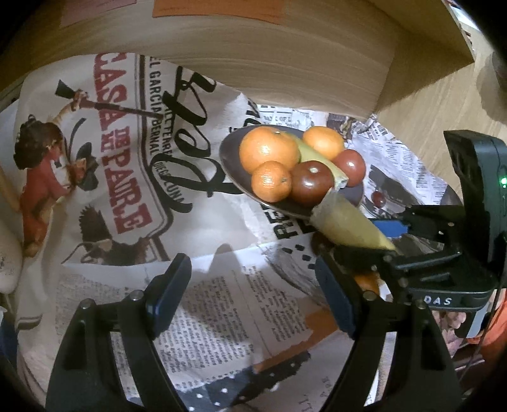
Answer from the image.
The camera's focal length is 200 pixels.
The dark red tomato at [312, 177] is the destination. Which way should the grey plate at [229, 146] be pushed: left or right? Answer: Right
In terms of width, is the small orange at [272, 183] smaller than 48 mm? Answer: Yes
Would getting the small orange at [272, 183] to the grey plate at [229, 146] involve moving it closer to the camera or farther from the camera? Answer: Farther
